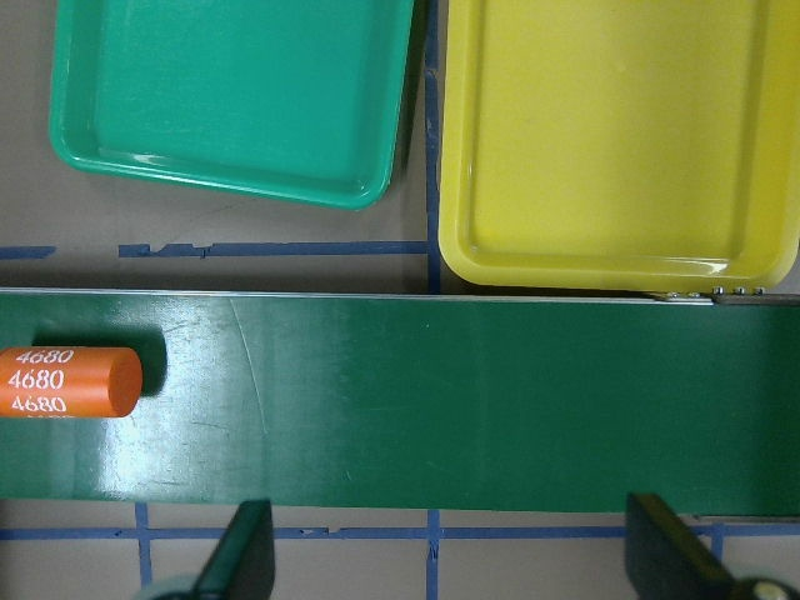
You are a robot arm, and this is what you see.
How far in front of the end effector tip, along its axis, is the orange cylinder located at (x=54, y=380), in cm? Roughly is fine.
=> 21 centimeters
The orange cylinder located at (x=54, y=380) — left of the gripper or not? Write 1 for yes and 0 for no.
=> 1
